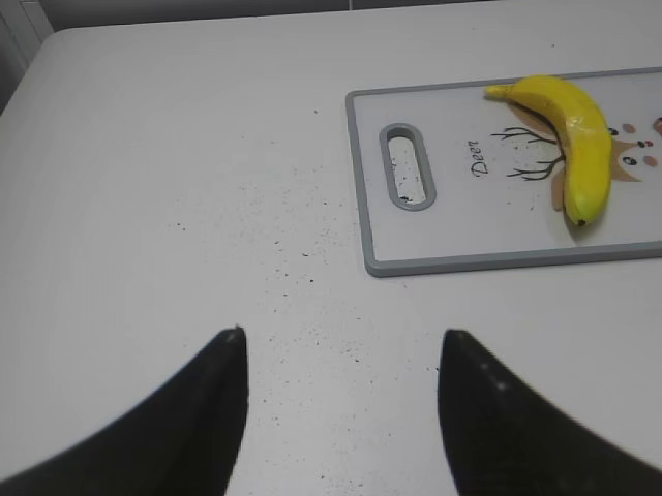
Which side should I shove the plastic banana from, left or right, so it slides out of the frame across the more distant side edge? right
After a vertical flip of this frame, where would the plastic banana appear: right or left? right
